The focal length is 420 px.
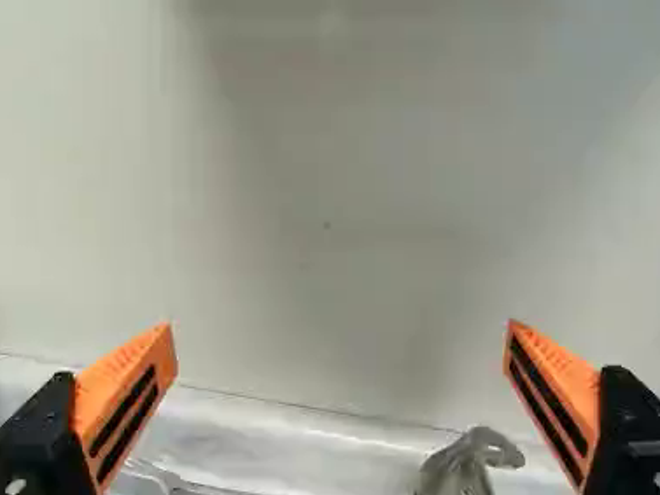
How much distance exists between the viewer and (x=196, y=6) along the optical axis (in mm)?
241

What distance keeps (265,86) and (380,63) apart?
7.3 cm

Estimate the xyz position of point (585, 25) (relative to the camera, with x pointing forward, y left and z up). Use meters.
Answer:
(0.208, -0.131, 0.114)

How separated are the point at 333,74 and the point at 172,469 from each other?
43.4 cm

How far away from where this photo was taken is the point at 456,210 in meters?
0.276

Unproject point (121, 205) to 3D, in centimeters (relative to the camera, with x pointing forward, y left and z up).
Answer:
(33.1, 16.4, 3.3)

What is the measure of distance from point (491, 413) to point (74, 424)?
1.119ft

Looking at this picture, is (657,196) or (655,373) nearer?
(657,196)

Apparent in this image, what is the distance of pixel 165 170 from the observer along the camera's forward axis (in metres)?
0.305

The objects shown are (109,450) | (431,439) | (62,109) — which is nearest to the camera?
(109,450)

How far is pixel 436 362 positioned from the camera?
0.350 meters

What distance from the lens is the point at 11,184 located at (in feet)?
1.125

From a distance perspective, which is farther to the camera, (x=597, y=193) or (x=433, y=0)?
(x=597, y=193)

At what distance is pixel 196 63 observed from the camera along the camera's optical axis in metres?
0.259

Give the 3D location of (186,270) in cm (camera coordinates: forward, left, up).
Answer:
(35.2, 12.0, -1.9)

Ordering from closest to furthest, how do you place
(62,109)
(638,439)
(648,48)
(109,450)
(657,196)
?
(638,439)
(109,450)
(648,48)
(657,196)
(62,109)

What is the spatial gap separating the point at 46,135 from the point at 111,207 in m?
0.067

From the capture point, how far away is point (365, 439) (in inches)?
15.36

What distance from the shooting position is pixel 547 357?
147mm

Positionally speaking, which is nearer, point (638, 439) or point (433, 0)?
point (638, 439)

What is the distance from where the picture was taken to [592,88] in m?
0.222

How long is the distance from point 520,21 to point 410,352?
24.8cm

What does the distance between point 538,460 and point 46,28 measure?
1.639 ft
